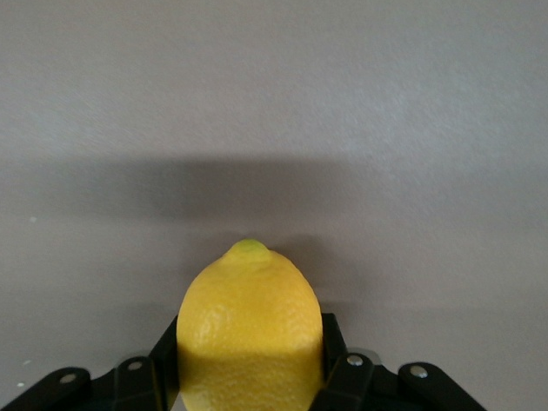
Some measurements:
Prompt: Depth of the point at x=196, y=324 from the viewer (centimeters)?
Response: 12.2 cm.

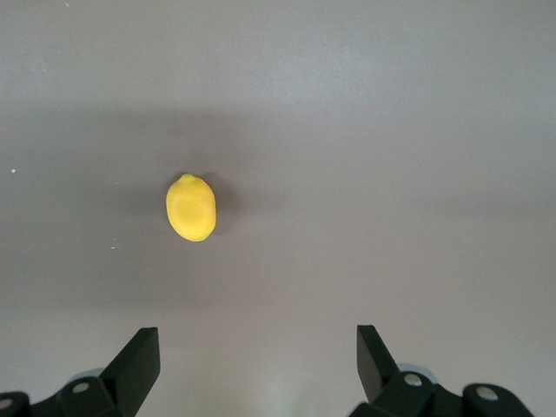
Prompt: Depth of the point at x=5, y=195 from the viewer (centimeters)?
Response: 45.2 cm.

